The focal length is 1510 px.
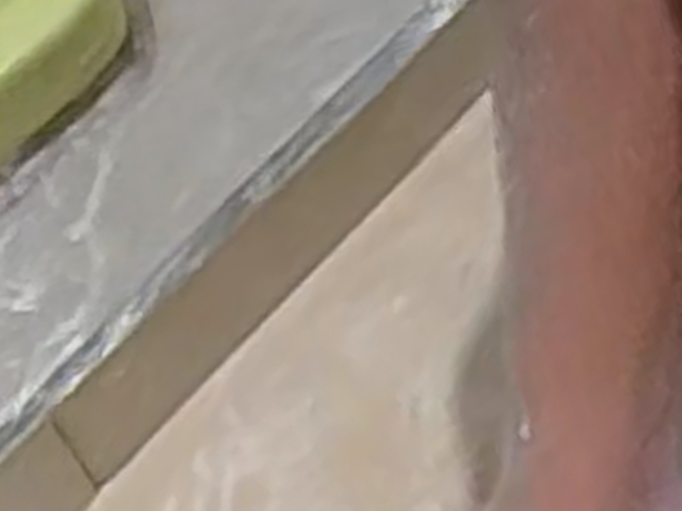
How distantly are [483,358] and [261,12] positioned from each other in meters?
0.193

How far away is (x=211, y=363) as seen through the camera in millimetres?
671

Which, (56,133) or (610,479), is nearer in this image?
(610,479)

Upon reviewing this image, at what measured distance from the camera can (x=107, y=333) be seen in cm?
61.9

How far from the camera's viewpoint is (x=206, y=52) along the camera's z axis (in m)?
0.694

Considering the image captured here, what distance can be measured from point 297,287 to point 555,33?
11.69 inches

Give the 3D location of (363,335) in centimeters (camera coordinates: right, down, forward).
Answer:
(1.0, 3.6, 68.4)

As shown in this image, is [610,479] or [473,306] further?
[473,306]

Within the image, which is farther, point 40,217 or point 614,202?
point 40,217

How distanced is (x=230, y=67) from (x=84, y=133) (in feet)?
0.241

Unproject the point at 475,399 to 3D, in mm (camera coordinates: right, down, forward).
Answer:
(59, 62, 658)

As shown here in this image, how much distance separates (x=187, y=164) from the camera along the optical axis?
656 mm

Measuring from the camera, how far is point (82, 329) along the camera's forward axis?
62.0 centimetres

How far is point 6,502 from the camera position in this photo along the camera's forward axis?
61.3cm

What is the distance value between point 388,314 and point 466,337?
37 mm

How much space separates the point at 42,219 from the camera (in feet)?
2.143

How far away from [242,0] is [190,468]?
0.218 meters

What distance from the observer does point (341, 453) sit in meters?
0.658

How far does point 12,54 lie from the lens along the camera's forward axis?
647 millimetres

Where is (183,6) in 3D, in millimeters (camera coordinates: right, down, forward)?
(-75, -118, 708)

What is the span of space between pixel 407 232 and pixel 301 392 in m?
0.089
